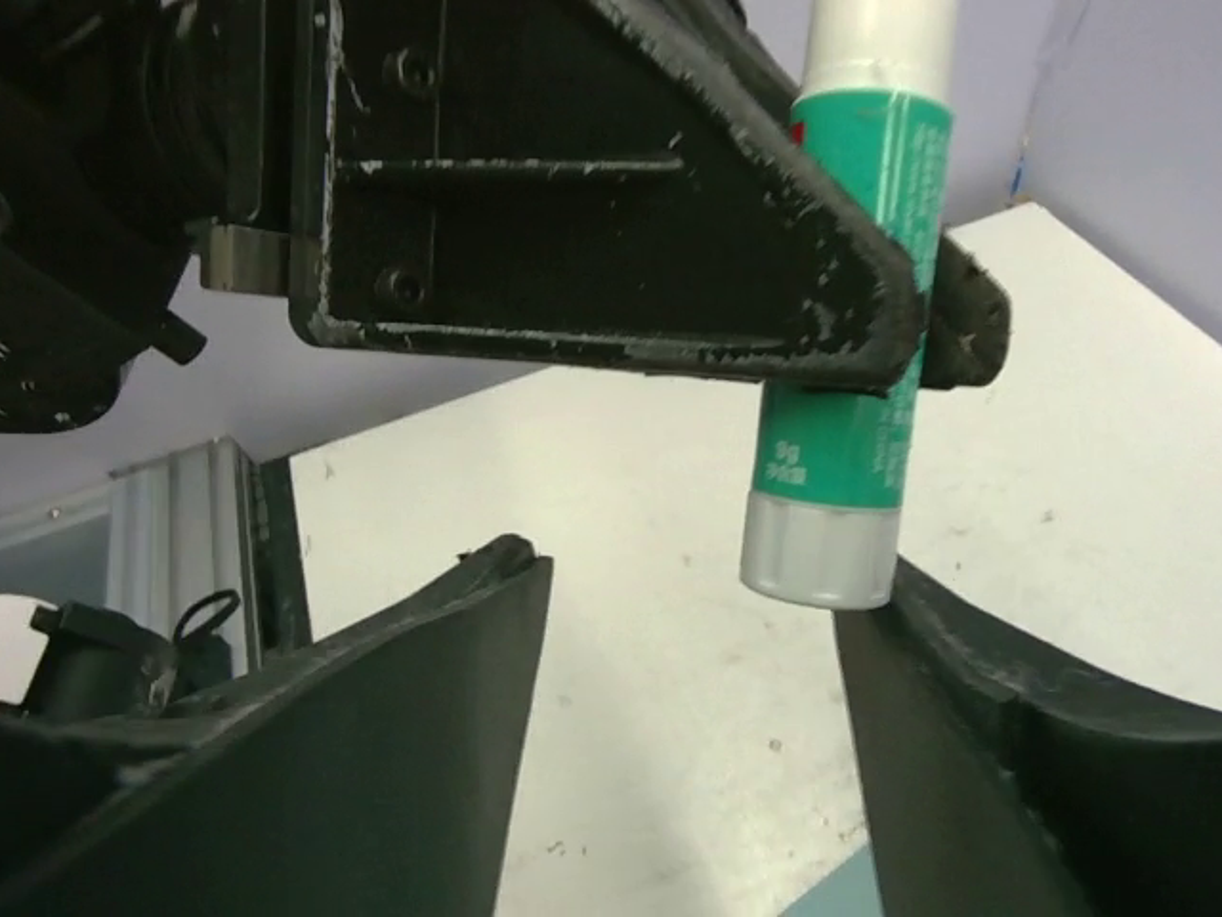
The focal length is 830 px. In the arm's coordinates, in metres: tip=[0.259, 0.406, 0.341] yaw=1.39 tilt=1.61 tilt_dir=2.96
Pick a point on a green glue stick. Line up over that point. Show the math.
Green glue stick: pixel (867, 113)
Going straight down, the gripper lands at: (685, 558)
Gap right in the image ≈ 0.026 m
Gap up in the image ≈ 0.004 m
Image right, in the arm's axes = (cos(yaw), sin(yaw)) = (cos(1.39), sin(1.39)) = (0.180, 0.984)
Image up, in the arm's axes = (-sin(yaw), cos(yaw)) = (-0.984, 0.180)
Move = gap right · image right + gap up · image up = 0.026 · (0.180, 0.984) + 0.004 · (-0.984, 0.180) = (0.001, 0.026) m
Goal = tip + move = (0.259, 0.406) + (0.001, 0.026) = (0.260, 0.432) m
Distance to move = √(0.001² + 0.026²) = 0.026 m
Already lined up (within 0.02 m)? 0.026 ≥ 0.02, so no
